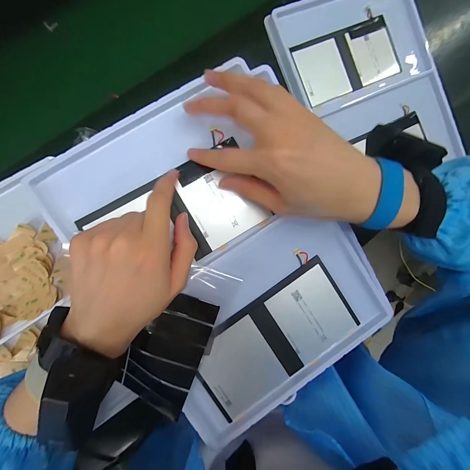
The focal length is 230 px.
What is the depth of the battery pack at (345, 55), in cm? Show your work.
Edges: (299, 79), (392, 42)
Real span ≈ 15.7 cm
Span in pixels = √((392 − 299)² + (79 − 42)²) = 100 px
Distance = focal length × real span ÷ span in pixels = 230 × 15.7 ÷ 100 = 36.1 cm
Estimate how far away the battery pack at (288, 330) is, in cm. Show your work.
Edges: (204, 388), (338, 287)
Real span ≈ 17.8 cm
Span in pixels = √((338 − 204)² + (388 − 287)²) = 168 px
Distance = focal length × real span ÷ span in pixels = 230 × 17.8 ÷ 168 = 24.4 cm
